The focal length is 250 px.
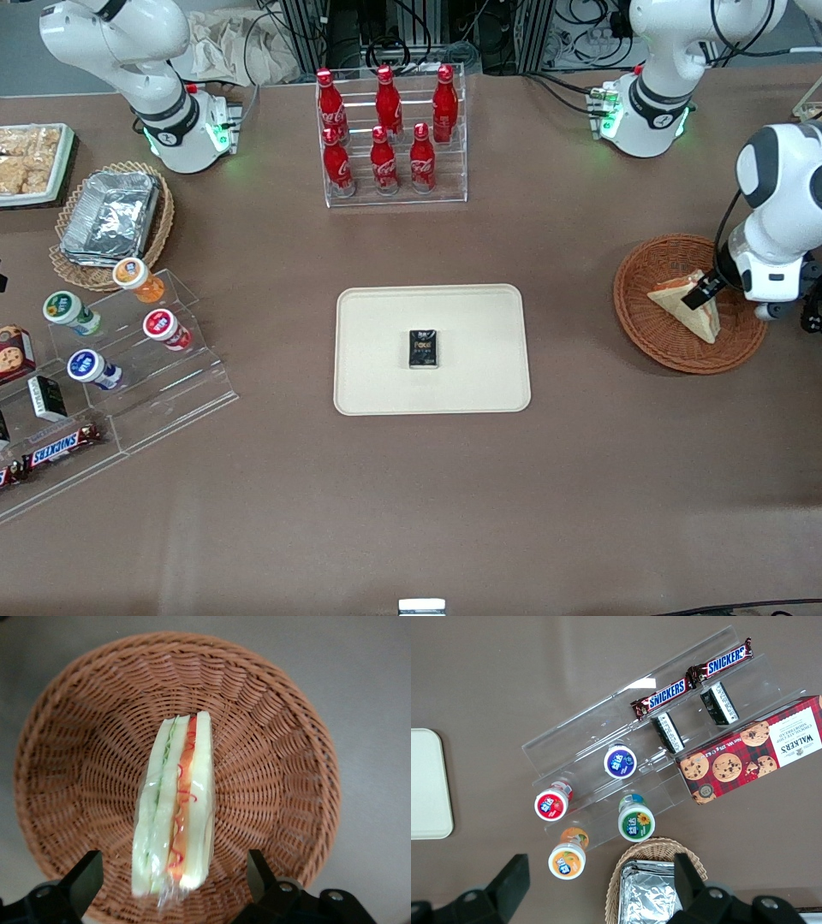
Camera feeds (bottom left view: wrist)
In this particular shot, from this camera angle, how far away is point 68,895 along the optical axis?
0.111m

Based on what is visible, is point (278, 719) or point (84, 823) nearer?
point (278, 719)

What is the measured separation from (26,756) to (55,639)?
0.121 meters

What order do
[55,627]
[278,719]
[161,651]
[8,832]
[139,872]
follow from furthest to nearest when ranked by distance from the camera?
1. [8,832]
2. [55,627]
3. [278,719]
4. [161,651]
5. [139,872]

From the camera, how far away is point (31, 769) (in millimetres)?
226

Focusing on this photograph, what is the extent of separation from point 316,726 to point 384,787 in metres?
0.131

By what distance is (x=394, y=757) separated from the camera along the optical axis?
0.259 metres

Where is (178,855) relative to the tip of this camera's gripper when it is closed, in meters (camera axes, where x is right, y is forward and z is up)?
(-0.007, 0.005, -0.003)

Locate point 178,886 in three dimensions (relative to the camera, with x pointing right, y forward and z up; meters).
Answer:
(-0.019, 0.165, -0.075)

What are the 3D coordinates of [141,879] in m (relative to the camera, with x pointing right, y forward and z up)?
(-0.044, 0.168, -0.072)

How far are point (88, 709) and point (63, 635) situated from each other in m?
0.083

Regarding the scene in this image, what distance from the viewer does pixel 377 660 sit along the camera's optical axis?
9.44 inches

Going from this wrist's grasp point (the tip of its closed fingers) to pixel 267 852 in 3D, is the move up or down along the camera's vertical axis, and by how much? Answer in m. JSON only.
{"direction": "down", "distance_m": 0.033}

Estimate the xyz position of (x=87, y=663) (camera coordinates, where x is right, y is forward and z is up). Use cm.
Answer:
(-9.7, 20.0, 8.9)

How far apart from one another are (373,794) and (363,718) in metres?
0.083

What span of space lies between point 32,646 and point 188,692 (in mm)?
164

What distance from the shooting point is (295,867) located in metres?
0.239

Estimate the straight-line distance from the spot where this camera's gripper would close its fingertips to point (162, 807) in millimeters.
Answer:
37

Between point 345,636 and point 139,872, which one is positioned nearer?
point 139,872

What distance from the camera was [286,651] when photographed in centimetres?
24.1

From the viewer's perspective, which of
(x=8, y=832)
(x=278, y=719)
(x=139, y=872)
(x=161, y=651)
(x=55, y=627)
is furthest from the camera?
(x=8, y=832)

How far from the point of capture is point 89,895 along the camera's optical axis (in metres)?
0.130

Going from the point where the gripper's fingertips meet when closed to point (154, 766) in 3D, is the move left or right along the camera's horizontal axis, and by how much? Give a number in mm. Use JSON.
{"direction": "left", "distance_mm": 31}

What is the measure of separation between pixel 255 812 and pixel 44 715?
0.217m

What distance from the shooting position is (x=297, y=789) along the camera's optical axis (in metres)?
0.243

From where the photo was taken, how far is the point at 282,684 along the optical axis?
0.200 m

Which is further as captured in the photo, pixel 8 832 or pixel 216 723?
pixel 8 832
